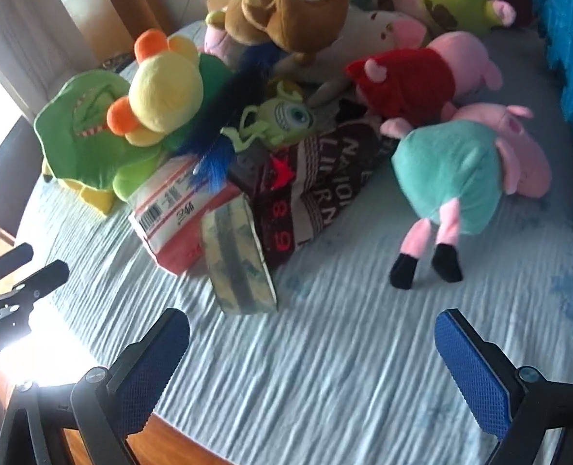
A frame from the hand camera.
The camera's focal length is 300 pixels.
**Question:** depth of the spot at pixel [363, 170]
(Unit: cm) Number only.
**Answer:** 28.1

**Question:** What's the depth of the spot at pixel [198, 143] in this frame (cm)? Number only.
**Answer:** 29.5

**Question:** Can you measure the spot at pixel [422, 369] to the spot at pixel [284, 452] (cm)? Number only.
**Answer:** 13.1

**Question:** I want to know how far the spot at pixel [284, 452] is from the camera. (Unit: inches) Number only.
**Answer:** 7.7

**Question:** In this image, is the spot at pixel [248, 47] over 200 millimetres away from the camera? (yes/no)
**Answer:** yes

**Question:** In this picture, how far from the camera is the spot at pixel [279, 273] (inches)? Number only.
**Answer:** 10.7

